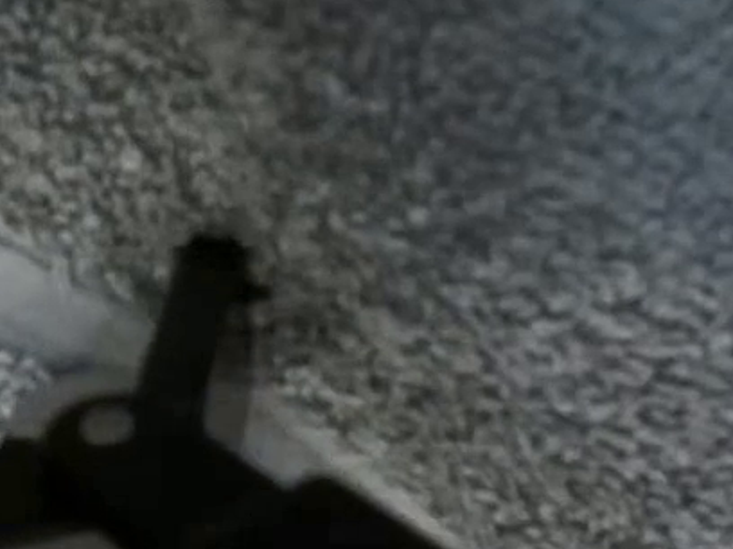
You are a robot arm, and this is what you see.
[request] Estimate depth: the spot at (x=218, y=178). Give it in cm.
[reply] roughly 15.9 cm
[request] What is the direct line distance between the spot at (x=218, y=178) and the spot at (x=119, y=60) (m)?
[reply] roughly 0.018 m
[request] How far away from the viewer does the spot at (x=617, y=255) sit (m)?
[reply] roughly 0.156 m
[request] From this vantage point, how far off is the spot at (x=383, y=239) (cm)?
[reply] roughly 15.8 cm
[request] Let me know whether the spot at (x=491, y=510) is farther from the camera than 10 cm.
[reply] yes
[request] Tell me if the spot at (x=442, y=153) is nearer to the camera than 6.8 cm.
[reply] no
